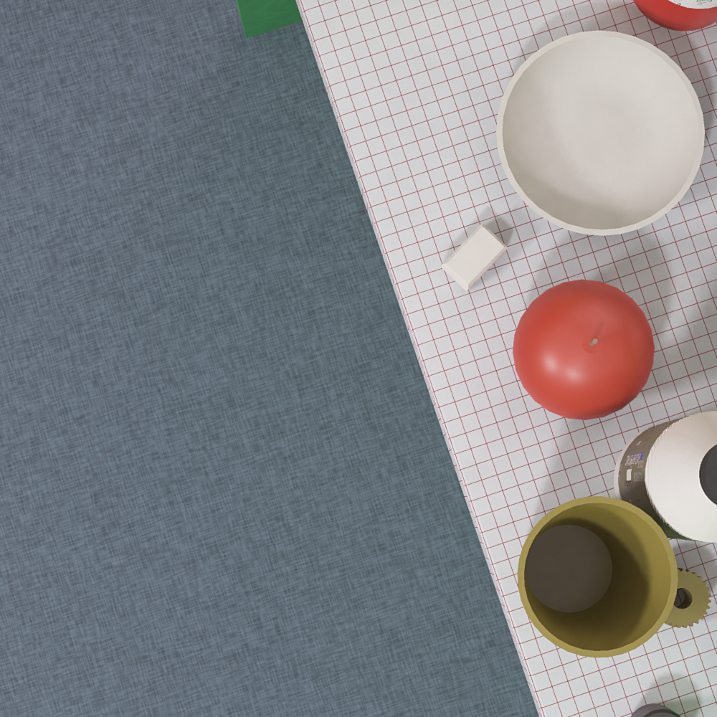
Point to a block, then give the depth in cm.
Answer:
(474, 257), 84.8 cm

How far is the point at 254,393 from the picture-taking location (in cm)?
173.7

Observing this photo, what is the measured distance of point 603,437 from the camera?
0.855 meters

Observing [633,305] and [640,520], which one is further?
[633,305]

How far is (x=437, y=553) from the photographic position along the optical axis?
1722 mm

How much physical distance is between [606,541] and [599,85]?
23.6 cm

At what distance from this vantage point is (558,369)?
0.799 metres

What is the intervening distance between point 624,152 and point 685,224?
0.162 feet

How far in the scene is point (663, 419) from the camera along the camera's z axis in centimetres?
85.6

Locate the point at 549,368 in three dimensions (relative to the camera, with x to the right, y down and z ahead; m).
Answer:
(0.092, 0.005, 0.800)

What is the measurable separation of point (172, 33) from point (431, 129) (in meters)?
0.959

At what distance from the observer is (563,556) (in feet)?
2.774

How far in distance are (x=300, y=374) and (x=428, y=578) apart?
9.86 inches

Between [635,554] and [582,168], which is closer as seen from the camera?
[635,554]

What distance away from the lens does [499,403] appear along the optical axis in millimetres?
857

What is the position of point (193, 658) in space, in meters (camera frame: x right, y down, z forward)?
(-0.169, 0.309, 1.712)

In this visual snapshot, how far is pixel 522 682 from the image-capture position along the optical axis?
1.710m
